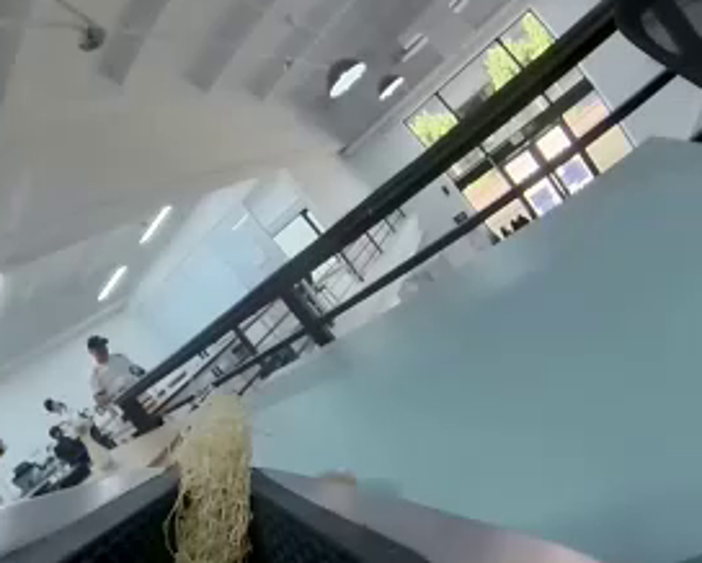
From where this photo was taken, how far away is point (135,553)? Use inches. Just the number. 2.7
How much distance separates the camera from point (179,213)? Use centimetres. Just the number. 563.2
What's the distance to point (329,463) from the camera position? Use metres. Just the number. 0.566
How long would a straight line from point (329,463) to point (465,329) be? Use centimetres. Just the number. 31.5
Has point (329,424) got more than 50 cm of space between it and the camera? Yes
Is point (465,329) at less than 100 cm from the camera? Yes
